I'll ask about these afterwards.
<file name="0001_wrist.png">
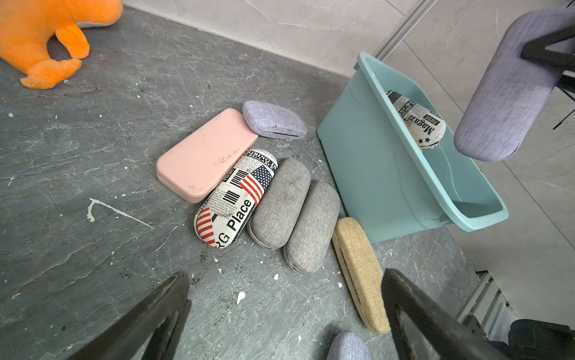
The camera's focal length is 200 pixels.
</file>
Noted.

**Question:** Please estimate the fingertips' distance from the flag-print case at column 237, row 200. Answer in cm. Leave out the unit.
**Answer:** 18.0

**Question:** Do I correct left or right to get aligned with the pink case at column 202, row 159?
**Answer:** left

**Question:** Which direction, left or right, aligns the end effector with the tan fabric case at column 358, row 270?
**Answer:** right

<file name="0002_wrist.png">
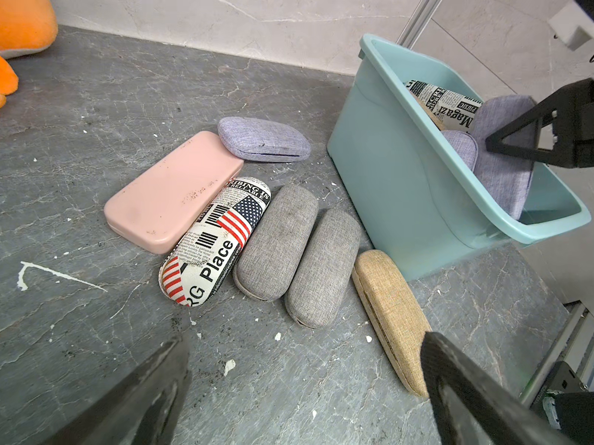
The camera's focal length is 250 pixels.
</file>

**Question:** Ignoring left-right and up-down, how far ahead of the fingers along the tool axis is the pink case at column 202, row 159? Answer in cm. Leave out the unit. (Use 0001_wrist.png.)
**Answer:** 18.8

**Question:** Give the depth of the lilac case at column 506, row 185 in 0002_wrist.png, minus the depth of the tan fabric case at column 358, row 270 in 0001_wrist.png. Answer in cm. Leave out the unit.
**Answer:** -4.5

